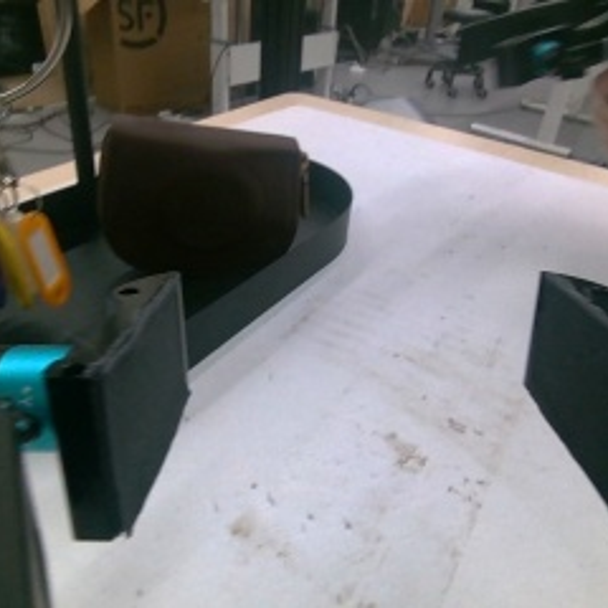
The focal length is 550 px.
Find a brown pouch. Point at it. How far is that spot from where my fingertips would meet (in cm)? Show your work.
Where the fingertips would meet: pixel (356, 340), depth ≈ 11.4 cm
Brown pouch: pixel (203, 198), depth ≈ 29.1 cm
Ahead = object depth − fingertip depth = 29.1 − 11.4 = 17.7 cm
Right of the fingertips ≈ -6.5 cm
Down from the fingertips ≈ -6.3 cm
Straight-line distance = √(ahead² + right² + down²) = √(17.7² + (-6.5)² + (-6.3)²) = 19.9 cm
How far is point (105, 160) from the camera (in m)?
0.277
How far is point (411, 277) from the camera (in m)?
0.351
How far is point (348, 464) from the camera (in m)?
0.226
